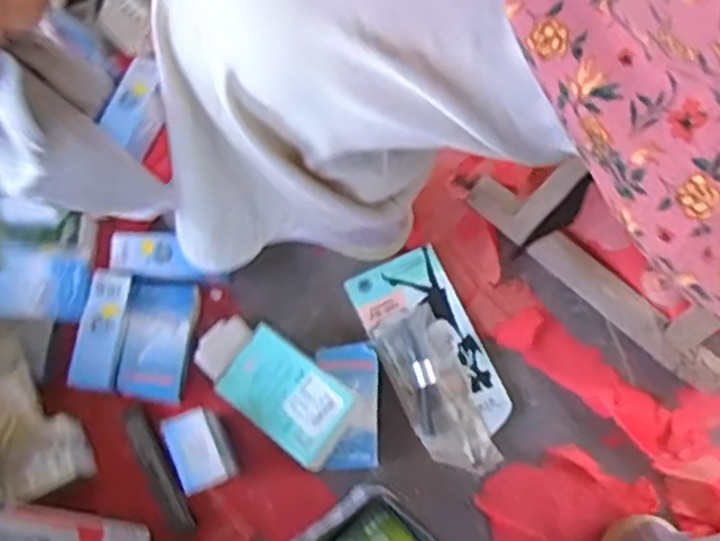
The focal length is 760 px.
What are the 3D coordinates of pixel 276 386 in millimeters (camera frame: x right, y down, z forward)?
(-70, 97, 633)

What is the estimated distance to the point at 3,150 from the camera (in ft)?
1.25

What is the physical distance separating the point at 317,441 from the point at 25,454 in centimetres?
24.0

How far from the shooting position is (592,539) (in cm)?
67.3

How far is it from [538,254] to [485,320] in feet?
0.28

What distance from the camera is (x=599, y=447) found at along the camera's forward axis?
0.70m

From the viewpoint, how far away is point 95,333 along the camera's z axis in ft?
2.13

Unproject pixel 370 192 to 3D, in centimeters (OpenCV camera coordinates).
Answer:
(0.6, -4.5, 43.6)

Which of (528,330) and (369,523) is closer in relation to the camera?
(369,523)

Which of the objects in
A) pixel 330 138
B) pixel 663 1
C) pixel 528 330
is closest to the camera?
pixel 663 1

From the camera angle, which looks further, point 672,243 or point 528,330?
point 528,330

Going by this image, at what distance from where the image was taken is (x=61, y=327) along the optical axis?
0.67 m

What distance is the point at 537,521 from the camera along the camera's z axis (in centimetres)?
68.8

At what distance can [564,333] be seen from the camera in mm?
717

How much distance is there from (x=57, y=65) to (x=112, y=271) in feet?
0.97

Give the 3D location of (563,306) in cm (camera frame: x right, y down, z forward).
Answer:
(19.9, 3.6, 73.9)

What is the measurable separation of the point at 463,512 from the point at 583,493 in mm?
116

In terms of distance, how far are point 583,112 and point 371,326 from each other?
1.496 ft

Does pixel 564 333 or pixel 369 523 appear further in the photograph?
pixel 564 333

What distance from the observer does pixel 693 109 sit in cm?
24.7

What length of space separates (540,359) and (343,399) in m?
0.20

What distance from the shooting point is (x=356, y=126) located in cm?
35.1

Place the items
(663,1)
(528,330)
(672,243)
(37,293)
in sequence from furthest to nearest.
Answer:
(528,330)
(37,293)
(672,243)
(663,1)
